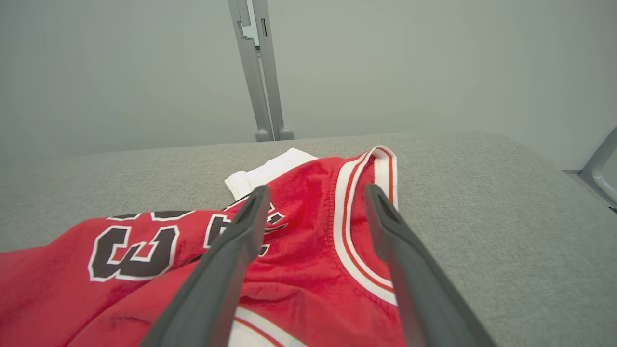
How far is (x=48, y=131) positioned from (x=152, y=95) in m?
0.354

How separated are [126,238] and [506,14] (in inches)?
30.73

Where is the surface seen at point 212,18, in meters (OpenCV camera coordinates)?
(-0.206, -0.331, 0.499)

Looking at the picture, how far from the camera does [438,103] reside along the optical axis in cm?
63.6

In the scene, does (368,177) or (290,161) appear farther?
(290,161)

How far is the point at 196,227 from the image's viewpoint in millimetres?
174

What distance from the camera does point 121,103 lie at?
604 mm

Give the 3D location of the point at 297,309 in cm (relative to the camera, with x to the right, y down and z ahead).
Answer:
(-0.7, 9.0, 15.5)

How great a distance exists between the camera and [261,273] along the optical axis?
0.561 feet

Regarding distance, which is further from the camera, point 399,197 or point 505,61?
point 505,61

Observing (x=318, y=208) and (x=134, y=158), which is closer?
(x=318, y=208)

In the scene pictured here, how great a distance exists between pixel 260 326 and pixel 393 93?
1.999ft

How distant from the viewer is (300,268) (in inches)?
6.89

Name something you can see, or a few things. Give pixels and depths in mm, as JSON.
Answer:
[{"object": "red cloth", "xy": [299, 260], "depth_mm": 180}, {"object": "grey metal post", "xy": [271, 72], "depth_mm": 577}]

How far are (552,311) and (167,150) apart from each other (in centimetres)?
47.9

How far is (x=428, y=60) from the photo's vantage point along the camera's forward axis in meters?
0.567

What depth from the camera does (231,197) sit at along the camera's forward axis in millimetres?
267

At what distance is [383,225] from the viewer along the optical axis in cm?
8.4
